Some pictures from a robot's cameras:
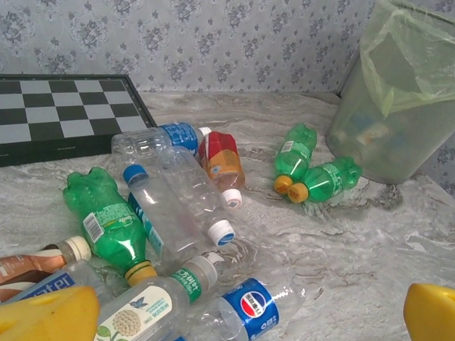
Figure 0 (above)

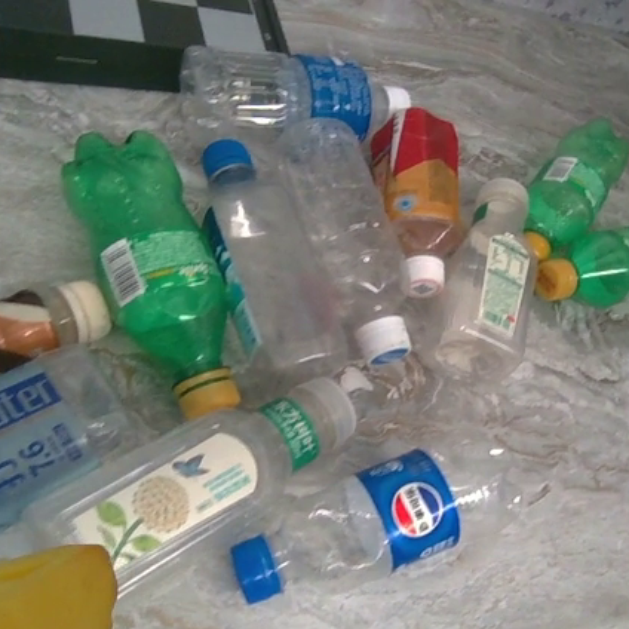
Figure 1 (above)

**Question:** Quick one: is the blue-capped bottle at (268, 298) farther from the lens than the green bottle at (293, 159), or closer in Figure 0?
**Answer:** closer

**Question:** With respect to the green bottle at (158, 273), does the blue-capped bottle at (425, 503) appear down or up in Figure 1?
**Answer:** down

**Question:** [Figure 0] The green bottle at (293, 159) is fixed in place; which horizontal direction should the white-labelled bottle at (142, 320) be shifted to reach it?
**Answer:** right

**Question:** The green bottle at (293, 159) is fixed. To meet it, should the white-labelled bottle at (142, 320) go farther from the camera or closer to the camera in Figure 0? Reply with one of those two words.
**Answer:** farther

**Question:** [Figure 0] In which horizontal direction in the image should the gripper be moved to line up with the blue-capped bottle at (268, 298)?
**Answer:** right

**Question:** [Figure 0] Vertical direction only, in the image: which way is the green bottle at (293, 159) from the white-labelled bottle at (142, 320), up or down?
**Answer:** up

